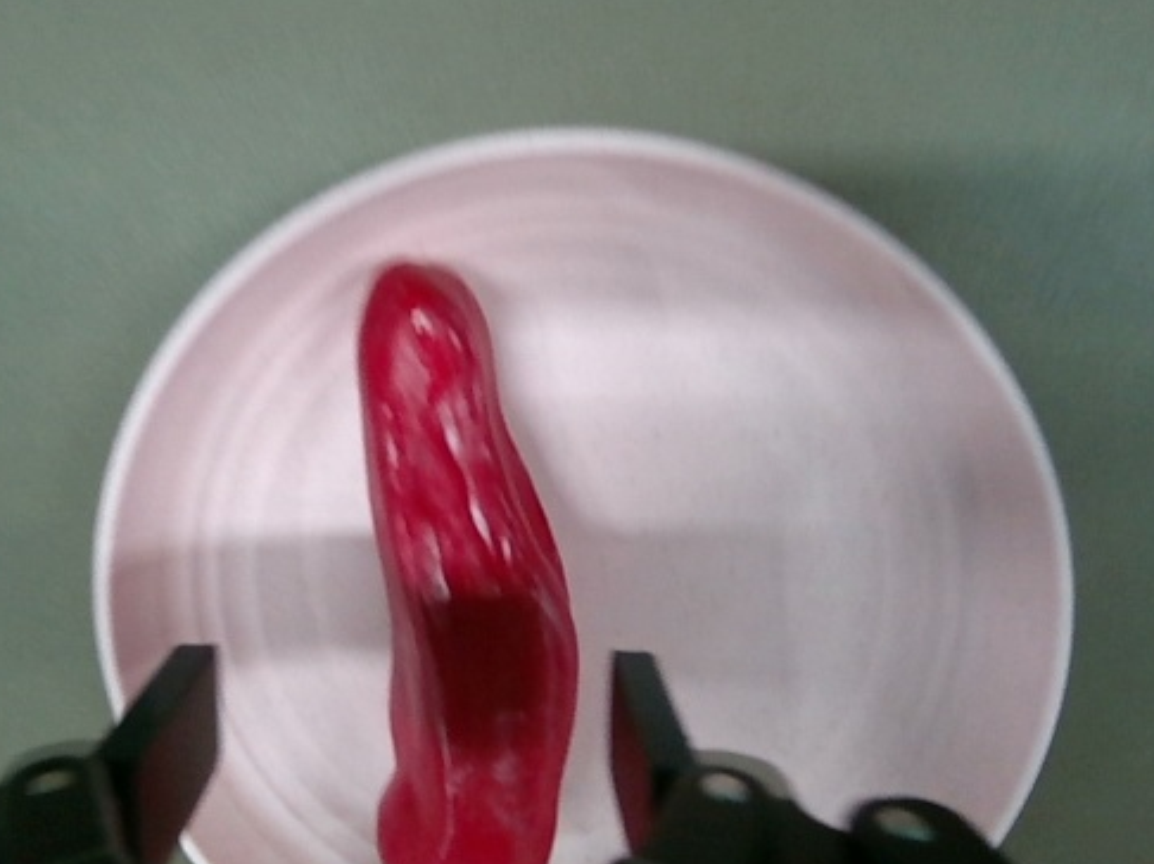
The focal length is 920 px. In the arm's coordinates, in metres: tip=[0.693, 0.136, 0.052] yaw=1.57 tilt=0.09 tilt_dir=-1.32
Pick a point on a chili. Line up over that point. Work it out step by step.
Chili: at (464, 604)
Going straight down, the gripper lands at: (423, 688)
Error right in the image ≈ 0.008 m
Error up in the image ≈ 0.018 m
Image right, in the arm's axes = (cos(yaw), sin(yaw)) = (cos(1.57), sin(1.57)) = (0.001, 1.000)
Image up, in the arm's axes = (-sin(yaw), cos(yaw)) = (-1.000, 0.001)
Move = error right × image right + error up × image up = 0.008 × (0.001, 1.000) + 0.018 × (-1.000, 0.001) = (-0.018, 0.008) m
Goal = tip + move = (0.693, 0.136) + (-0.018, 0.008) = (0.675, 0.144) m
Length of the move = √((-0.018)² + 0.008²) = 0.01970 m
Lined up to begin with (within 0.02 m)? 0.01970 < 0.02, so yes
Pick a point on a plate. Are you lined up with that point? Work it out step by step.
Plate: at (772, 509)
Going straight down, the gripper lands at: (423, 688)
Error right in the image ≈ 0.073 m
Error up in the image ≈ 0.028 m
Image right, in the arm's axes = (cos(yaw), sin(yaw)) = (cos(1.57), sin(1.57)) = (0.001, 1.000)
Image up, in the arm's axes = (-sin(yaw), cos(yaw)) = (-1.000, 0.001)
Move = error right × image right + error up × image up = 0.073 × (0.001, 1.000) + 0.028 × (-1.000, 0.001) = (-0.028, 0.073) m
Goal = tip + move = (0.693, 0.136) + (-0.028, 0.073) = (0.665, 0.209) m
Length of the move = √((-0.028)² + 0.073²) = 0.078 m
Lined up (within 0.02 m)? 0.078 ≥ 0.02, so no
